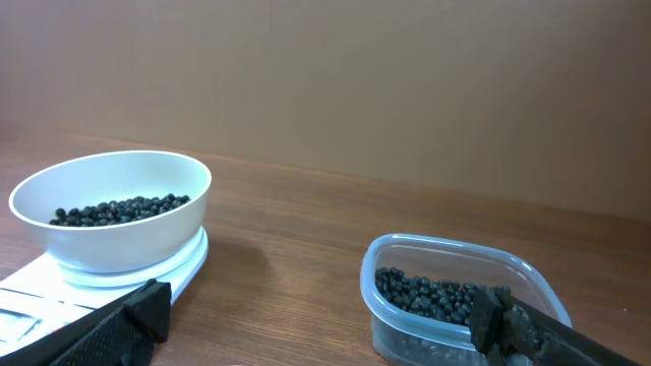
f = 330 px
Query: Please report the distance between the lens and the point at <315, 100>. Give it in mm.
Result: 585 mm
Query: I'm trying to figure out how much farther back the point at <414, 211> is than the point at <258, 323>. Any idea, in mm?
Result: 215 mm
Query: Work out which of the point at <269, 332> and the point at <275, 37> is closer to the camera.
Result: The point at <269, 332>
Query: which one closer to camera, the point at <589, 251> or the point at <253, 55>?
Result: The point at <589, 251>
Query: Distance of the point at <253, 55> relative to the point at <589, 251>, in mm?
Result: 604 mm
Query: How far is the point at <275, 37> from the point at <414, 211>, in mm?
Result: 369 mm
Query: Based on this photo, what's the distance between the point at <315, 100> and the point at <258, 323>, in mm?
Result: 394 mm
